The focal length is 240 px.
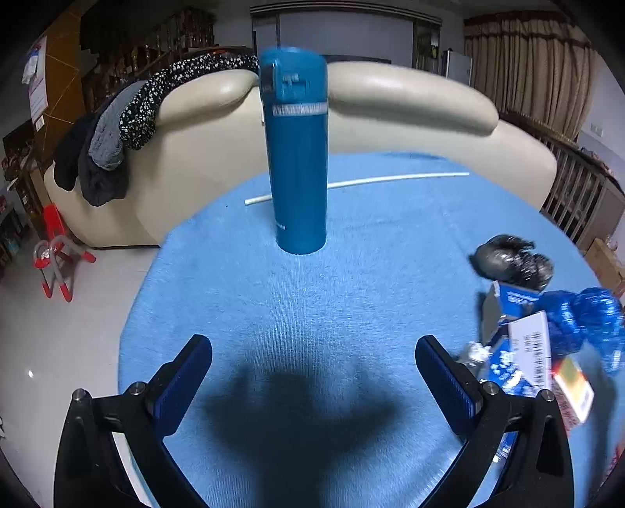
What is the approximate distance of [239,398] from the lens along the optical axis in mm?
172

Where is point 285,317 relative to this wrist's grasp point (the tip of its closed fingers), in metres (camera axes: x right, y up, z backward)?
(-0.025, -0.014, -0.100)

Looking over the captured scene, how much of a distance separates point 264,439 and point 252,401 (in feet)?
0.111

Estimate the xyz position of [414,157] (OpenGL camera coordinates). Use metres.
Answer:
(0.275, 0.294, -0.552)

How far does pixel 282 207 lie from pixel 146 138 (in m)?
0.645

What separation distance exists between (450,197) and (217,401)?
0.500m

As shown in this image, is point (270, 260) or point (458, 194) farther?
point (458, 194)

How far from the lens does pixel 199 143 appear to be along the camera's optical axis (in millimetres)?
601

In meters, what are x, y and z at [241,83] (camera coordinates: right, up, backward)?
(-0.193, 0.514, -0.502)

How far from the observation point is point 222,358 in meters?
0.197

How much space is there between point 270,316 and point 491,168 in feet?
2.477

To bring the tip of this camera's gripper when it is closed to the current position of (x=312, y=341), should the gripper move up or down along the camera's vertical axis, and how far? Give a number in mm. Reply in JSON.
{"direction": "down", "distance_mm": 33}

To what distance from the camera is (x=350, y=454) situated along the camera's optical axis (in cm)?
13.9

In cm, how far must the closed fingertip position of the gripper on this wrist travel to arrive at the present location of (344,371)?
8.6

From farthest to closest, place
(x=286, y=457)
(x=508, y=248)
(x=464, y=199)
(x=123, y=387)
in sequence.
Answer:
(x=464, y=199)
(x=508, y=248)
(x=123, y=387)
(x=286, y=457)

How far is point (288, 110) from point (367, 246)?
0.631 ft

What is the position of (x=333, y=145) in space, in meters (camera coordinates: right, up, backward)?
(0.059, 0.333, -0.596)

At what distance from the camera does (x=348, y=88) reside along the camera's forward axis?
0.463 meters

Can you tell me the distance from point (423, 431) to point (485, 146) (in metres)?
0.736

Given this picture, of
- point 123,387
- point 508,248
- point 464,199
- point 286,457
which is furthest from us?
point 464,199

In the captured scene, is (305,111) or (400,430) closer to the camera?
(400,430)

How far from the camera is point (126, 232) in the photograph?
95.3 centimetres

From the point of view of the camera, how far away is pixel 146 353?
18.9cm

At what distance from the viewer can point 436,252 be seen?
0.968 feet

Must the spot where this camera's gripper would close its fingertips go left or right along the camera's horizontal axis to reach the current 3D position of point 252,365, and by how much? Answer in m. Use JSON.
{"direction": "left", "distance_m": 0.051}

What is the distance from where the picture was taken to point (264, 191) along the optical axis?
0.410 m

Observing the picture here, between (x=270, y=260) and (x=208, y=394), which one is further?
(x=270, y=260)
